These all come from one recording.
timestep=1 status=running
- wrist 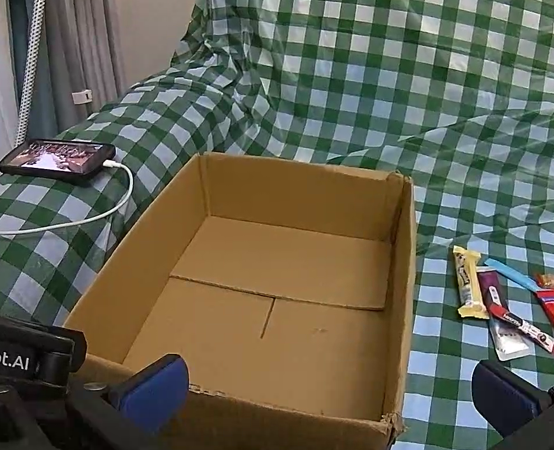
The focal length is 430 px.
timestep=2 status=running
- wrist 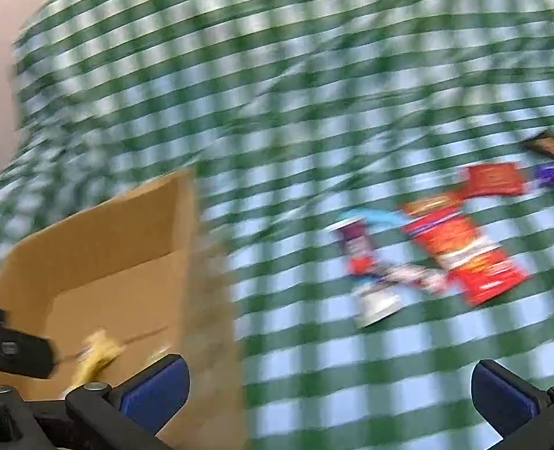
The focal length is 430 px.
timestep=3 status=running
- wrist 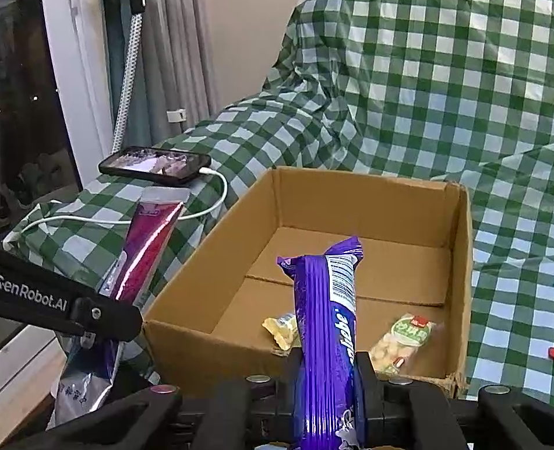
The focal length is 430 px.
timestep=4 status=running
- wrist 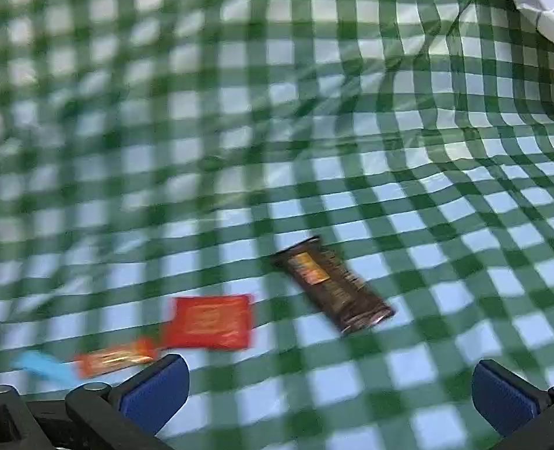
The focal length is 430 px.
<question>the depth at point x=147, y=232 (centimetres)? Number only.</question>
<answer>46.9</answer>
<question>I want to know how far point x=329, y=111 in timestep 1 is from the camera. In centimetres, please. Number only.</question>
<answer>79.2</answer>
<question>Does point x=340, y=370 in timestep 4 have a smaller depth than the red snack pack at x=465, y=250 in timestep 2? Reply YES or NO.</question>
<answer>YES</answer>
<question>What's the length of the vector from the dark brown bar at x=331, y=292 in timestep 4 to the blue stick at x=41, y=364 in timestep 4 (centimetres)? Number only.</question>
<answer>27.4</answer>
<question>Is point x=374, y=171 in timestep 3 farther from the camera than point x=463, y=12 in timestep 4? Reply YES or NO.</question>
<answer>YES</answer>
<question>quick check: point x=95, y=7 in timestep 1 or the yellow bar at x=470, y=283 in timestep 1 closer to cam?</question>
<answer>yellow bar at x=470, y=283 in timestep 1</answer>
